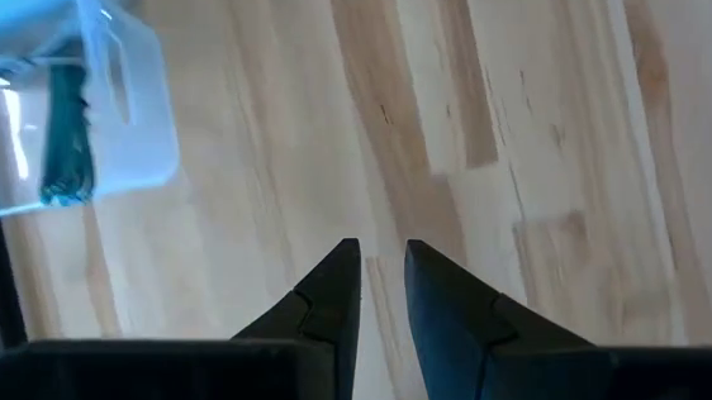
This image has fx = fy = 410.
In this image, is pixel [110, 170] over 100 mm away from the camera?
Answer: Yes.
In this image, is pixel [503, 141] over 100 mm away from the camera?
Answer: Yes.
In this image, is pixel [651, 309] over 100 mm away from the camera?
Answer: Yes.
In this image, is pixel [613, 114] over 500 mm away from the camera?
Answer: No.
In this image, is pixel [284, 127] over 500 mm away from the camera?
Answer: No.
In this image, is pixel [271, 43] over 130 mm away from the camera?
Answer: Yes.
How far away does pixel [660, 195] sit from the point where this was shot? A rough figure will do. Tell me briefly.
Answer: Approximately 252 mm.
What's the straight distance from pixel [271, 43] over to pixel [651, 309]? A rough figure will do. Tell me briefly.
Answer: About 306 mm.
